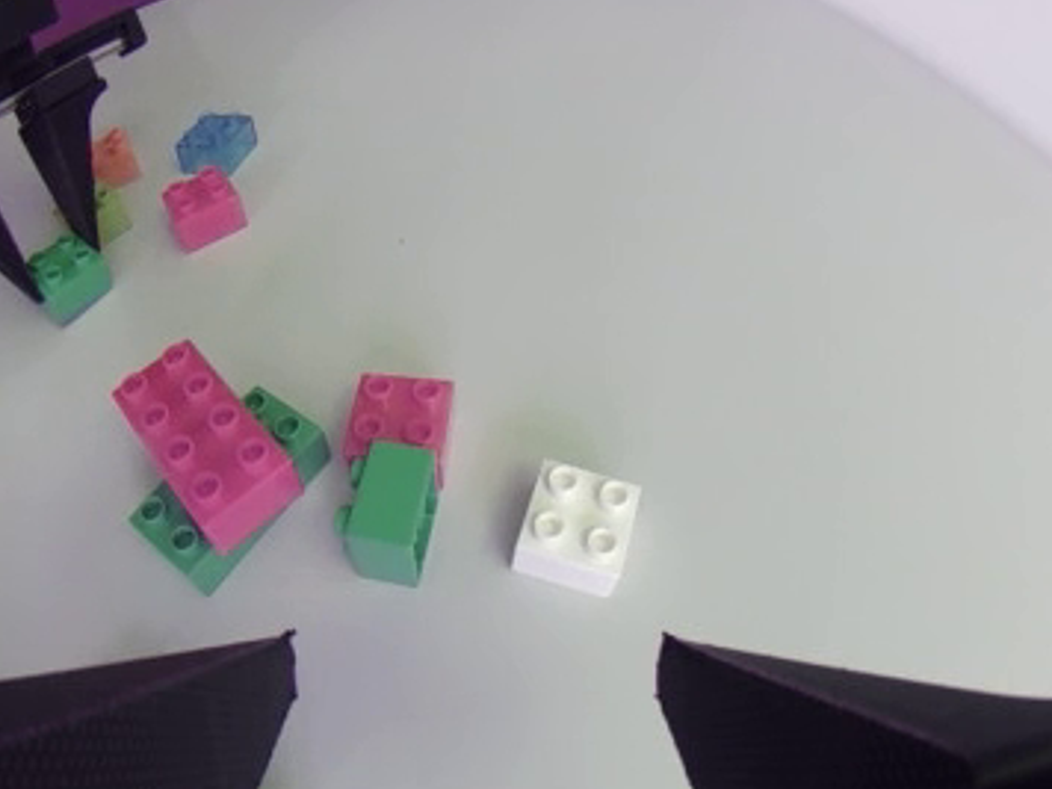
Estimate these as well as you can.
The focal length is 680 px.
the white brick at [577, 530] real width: 3.1 cm
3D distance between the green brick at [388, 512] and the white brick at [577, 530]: 5.5 cm
